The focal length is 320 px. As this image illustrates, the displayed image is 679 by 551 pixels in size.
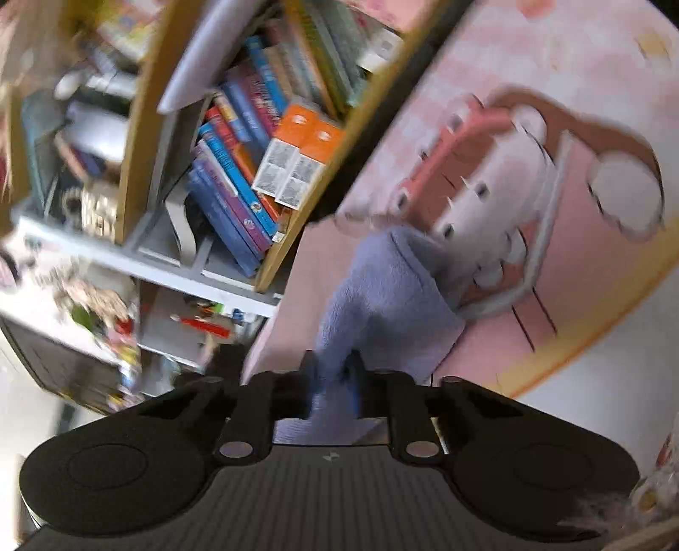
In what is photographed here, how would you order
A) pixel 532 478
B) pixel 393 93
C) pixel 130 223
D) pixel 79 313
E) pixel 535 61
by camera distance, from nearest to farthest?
pixel 532 478
pixel 535 61
pixel 393 93
pixel 130 223
pixel 79 313

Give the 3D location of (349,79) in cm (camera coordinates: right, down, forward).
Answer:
(2.8, -28.2, 37.4)

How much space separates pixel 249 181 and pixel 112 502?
1.683ft

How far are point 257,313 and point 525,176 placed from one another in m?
0.53

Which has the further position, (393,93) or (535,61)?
(393,93)

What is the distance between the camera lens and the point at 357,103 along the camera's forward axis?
1.215ft

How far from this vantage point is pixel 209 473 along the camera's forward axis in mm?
49

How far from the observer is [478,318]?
0.16m

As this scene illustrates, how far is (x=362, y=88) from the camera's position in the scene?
1.193 feet

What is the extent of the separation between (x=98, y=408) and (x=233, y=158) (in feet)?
8.50

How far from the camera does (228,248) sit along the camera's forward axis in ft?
1.98

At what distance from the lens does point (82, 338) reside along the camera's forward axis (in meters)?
1.22

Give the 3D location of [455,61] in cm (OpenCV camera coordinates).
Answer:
(13.0, -22.8, 25.0)

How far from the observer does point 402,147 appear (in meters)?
0.31

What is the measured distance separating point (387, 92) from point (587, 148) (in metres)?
0.30

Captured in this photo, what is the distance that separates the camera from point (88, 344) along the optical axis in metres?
1.26

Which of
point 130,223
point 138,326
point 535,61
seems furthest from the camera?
point 138,326

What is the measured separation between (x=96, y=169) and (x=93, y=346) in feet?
4.13

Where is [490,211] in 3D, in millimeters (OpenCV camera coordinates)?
(97, -43, 172)

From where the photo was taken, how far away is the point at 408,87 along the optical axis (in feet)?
1.11

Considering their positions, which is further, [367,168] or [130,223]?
[130,223]

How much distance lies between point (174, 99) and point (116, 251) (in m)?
0.32

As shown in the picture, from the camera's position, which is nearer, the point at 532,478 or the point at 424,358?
the point at 532,478
